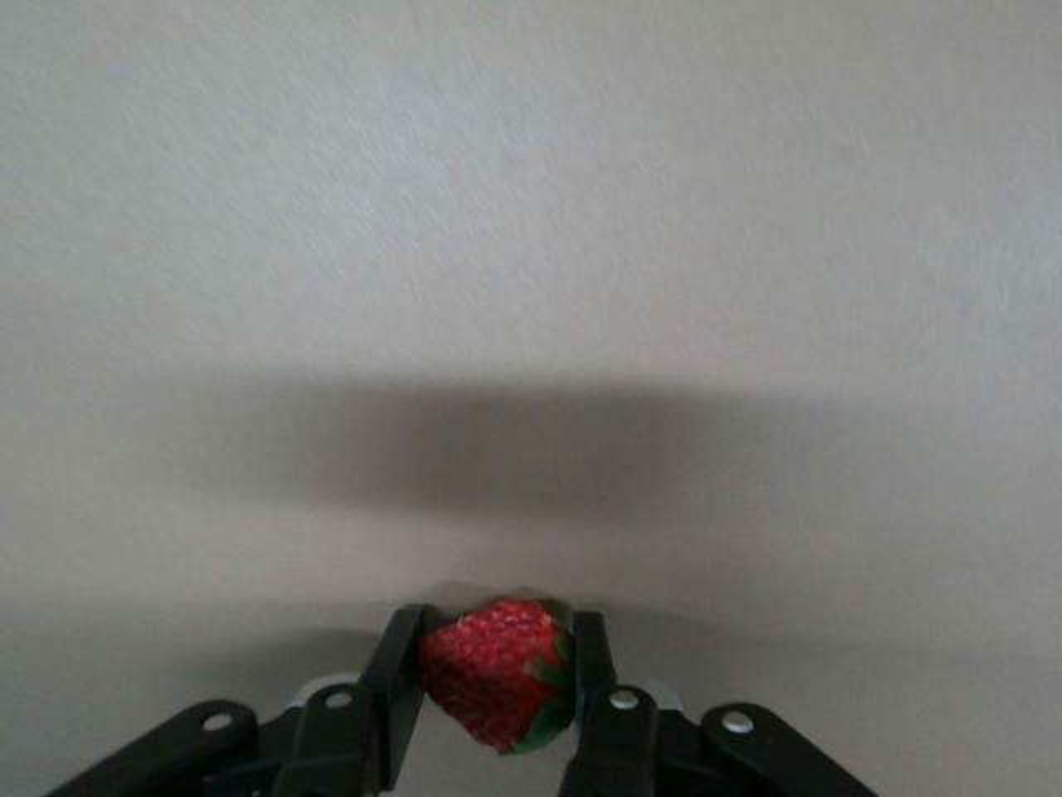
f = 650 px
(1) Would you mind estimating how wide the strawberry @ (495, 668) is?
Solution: 1.2 in
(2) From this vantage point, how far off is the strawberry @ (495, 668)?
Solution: 5.4 in
